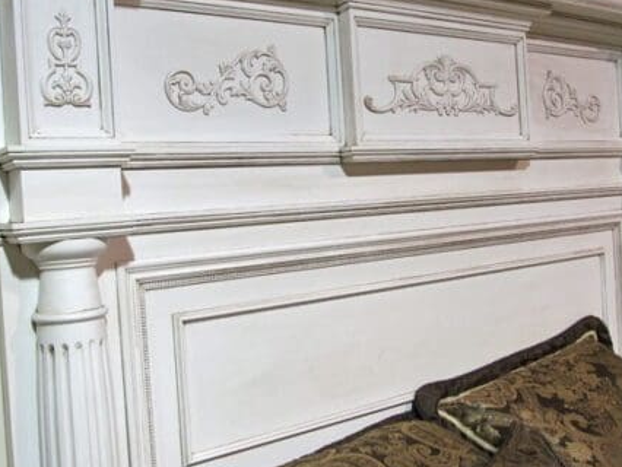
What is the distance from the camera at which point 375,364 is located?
1.46 meters

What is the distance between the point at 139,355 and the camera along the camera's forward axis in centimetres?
115

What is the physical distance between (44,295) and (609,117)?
170 cm

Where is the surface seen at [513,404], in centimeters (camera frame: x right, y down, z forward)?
(43, 37, 141)

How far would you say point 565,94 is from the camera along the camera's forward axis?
1.84 m

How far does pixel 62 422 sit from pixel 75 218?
1.01ft

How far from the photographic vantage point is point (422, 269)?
1.54 metres

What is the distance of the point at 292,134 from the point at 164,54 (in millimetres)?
303

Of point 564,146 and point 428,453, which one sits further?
point 564,146

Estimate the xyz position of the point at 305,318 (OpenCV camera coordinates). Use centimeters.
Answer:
(-1, 18, 135)

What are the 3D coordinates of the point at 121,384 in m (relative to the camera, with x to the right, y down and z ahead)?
(-0.32, 0.26, 1.13)

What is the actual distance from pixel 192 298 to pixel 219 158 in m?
0.26

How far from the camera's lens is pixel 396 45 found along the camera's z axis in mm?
1426

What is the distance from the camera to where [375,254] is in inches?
57.0

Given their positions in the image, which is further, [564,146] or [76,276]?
[564,146]

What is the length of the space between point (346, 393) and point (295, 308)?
0.77 feet

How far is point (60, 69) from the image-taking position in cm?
97

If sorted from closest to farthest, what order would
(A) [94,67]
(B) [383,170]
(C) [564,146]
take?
(A) [94,67]
(B) [383,170]
(C) [564,146]

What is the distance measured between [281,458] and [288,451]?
2 centimetres

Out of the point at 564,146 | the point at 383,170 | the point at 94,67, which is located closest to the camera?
the point at 94,67

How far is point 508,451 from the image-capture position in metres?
1.20

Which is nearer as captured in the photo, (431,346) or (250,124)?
(250,124)

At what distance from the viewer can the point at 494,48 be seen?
1.60 metres
